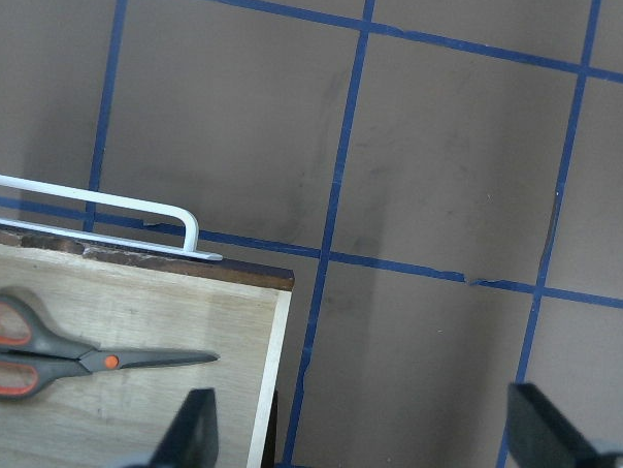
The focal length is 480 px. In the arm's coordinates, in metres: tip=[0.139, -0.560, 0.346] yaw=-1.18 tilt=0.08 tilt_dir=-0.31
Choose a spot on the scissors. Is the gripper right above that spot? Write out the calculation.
Scissors: pixel (30, 356)
Going straight down, the gripper lands at: (318, 266)
Offset right in the picture ≈ -0.229 m
Offset up in the picture ≈ -0.049 m
Picture right, in the arm's axes = (cos(yaw), sin(yaw)) = (cos(-1.18), sin(-1.18)) = (0.381, -0.925)
Picture up, in the arm's axes = (-sin(yaw), cos(yaw)) = (0.925, 0.381)
Move = offset right × picture right + offset up × picture up = -0.229 × (0.381, -0.925) + (-0.049) × (0.925, 0.381) = (-0.133, 0.193) m
Goal = tip + move = (0.139, -0.560) + (-0.133, 0.193) = (0.006, -0.367) m
Length of the move = √((-0.133)² + 0.193²) = 0.234 m
Lined up (within 0.02 m)? 0.234 ≥ 0.02, so no
